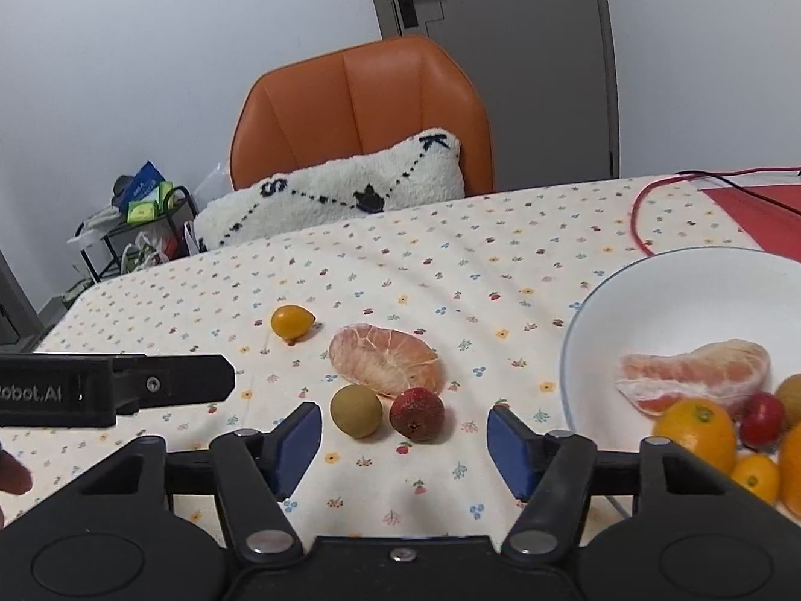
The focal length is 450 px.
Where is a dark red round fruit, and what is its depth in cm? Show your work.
Location: (418, 408)
Endpoints: (394, 402), (442, 426)
Apparent size = sqrt((442 - 394)^2 + (426 - 402)^2) = 54 px
True size ≈ 2.6 cm
Depth = focal length * true size / apparent size = 450 * 2.6 / 54 = 21.7 cm
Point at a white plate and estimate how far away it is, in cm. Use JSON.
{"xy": [683, 300], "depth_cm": 22.0}
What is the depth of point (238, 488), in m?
0.069
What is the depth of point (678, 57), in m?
0.985
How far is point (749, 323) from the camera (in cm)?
20.2
